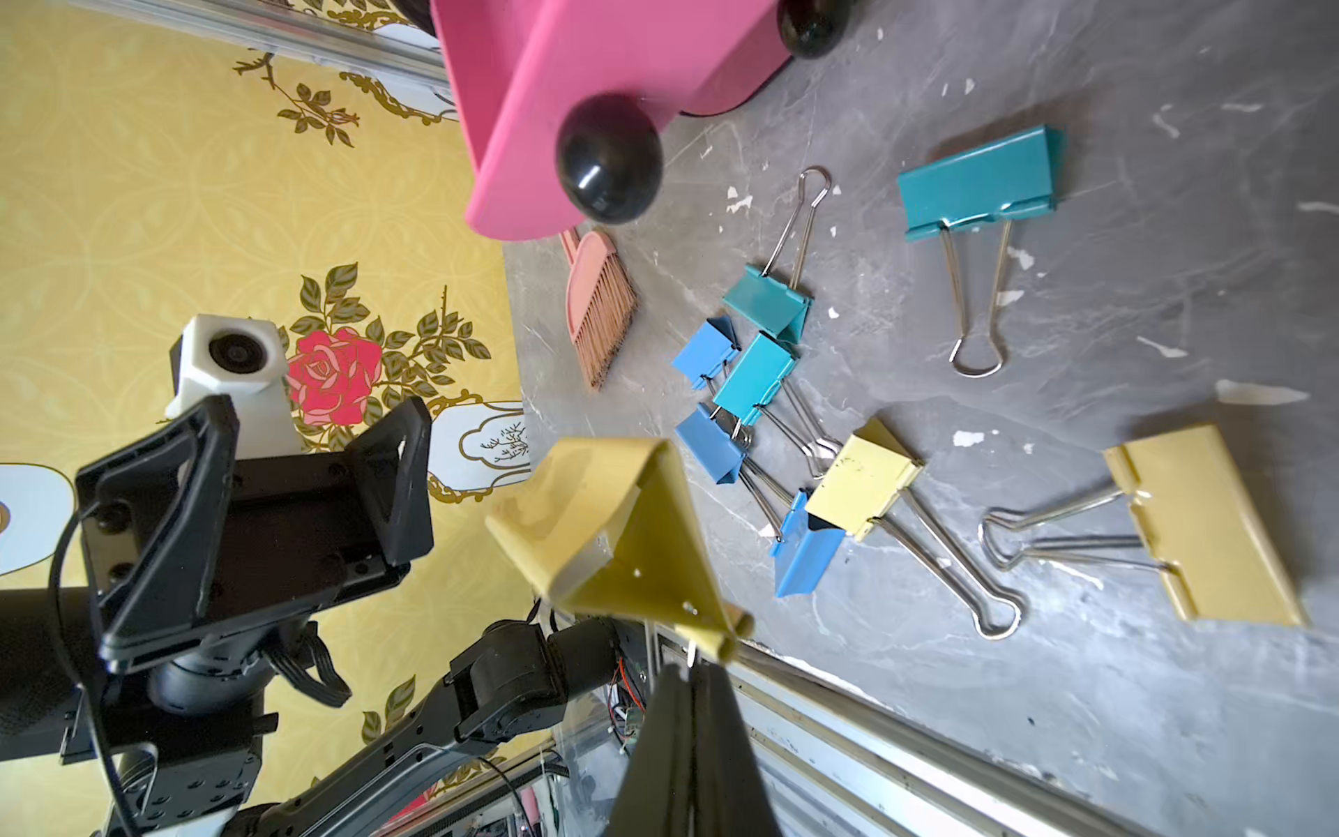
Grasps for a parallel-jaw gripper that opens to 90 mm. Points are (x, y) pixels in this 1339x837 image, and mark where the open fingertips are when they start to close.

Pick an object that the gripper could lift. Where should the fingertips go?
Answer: [[979, 260], [984, 125]]

